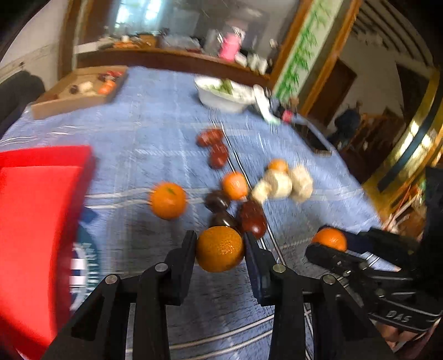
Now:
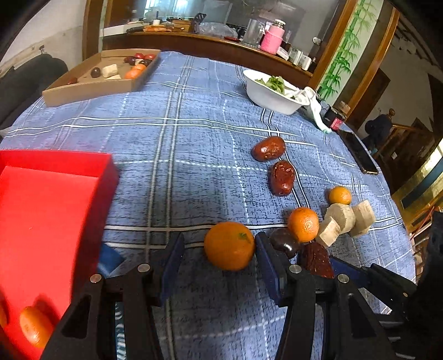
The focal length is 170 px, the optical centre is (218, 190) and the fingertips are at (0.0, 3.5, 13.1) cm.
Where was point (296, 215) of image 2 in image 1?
[227, 179]
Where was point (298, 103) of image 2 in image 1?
[241, 101]
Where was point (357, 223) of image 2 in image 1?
[294, 186]
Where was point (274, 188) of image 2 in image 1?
[211, 163]
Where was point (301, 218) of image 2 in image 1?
[231, 179]
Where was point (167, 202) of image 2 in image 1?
[129, 177]
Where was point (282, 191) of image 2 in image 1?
[217, 164]
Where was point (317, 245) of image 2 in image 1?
[249, 201]
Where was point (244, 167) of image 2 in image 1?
[188, 151]
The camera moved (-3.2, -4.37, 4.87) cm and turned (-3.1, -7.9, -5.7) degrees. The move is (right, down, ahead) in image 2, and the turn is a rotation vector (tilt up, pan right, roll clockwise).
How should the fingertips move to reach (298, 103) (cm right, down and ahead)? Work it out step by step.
In image 1: (241, 101)
Lens distortion: too large to triangulate
Depth ~ 25.1 cm
Right of the camera ~ 14.1 cm
Down from the camera ~ -15.6 cm
Offset = (right, down, depth) - fingertips = (14.1, -15.6, 25.1) - (0.0, 3.5, 13.1) = (14.1, -19.1, 12.0) cm
Would the fingertips close on that exact spot? no
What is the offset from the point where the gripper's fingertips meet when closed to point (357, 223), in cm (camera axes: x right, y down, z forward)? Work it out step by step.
In image 1: (294, 186)
Lens distortion: too large to triangulate
Depth ~ 14.9 cm
Right of the camera ~ 16.4 cm
Down from the camera ~ 3.8 cm
Offset = (right, down, depth) - fingertips = (16.4, 3.8, 14.9) - (0.0, 3.5, 13.1) = (16.4, 0.3, 1.8) cm
Would the fingertips close on that exact spot? no
